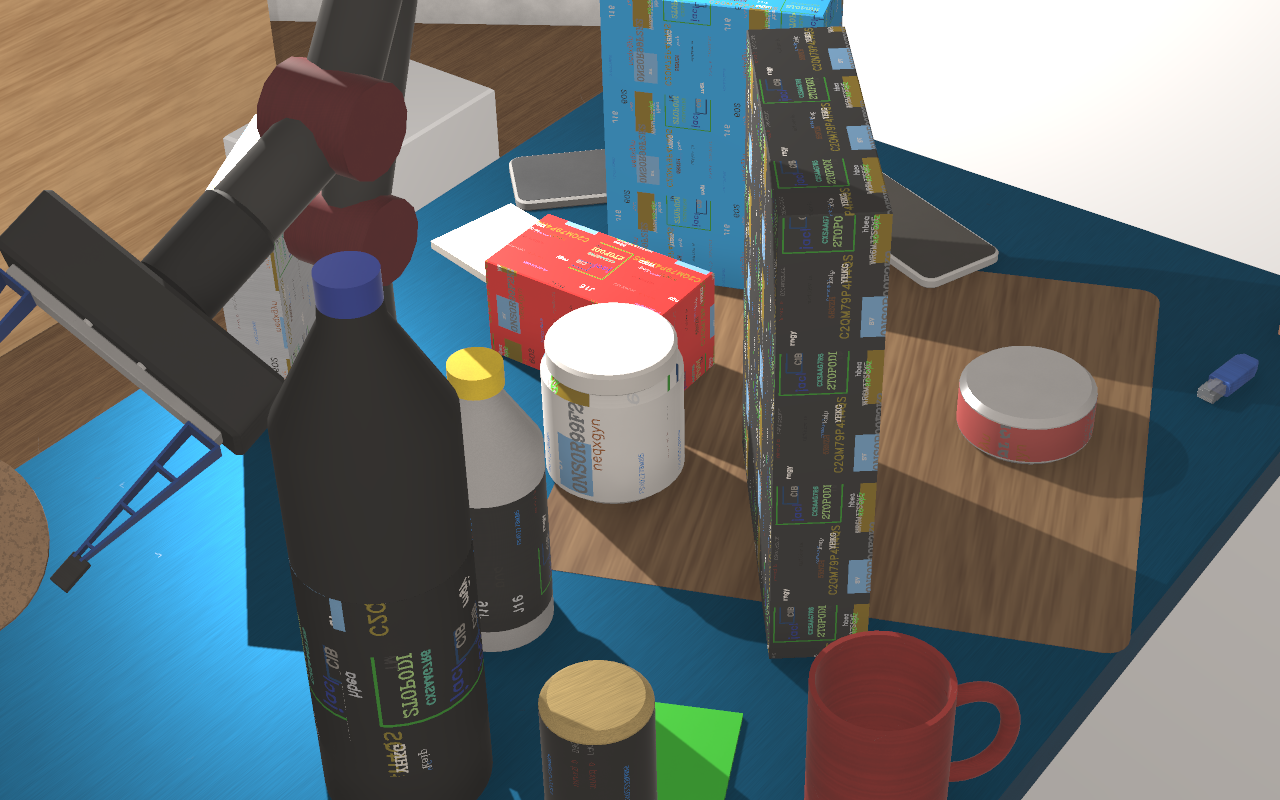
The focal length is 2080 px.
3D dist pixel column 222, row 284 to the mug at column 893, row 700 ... 40 cm
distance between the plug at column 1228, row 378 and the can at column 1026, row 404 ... 15 cm
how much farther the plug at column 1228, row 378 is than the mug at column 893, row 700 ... 28 cm
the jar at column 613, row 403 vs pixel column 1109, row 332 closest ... the jar at column 613, row 403
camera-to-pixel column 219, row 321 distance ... 301 cm
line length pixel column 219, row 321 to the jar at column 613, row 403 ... 190 cm
